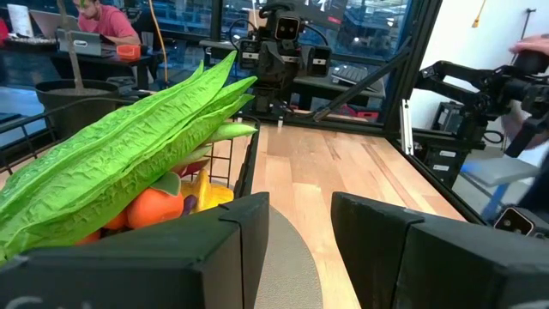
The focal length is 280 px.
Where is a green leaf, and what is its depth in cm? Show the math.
Pixel: (166, 184)
Edge pixels: (164, 191), (171, 172)
Size in the image = √((171 - 164)² + (191 - 172)²) = 20 px
True size ≈ 1.8 cm
Distance from the camera = focal length × true size / size in the image = 280 × 1.8 / 20 = 25.2 cm
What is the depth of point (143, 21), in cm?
272.3
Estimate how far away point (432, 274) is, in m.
0.055
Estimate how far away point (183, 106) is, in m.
0.250
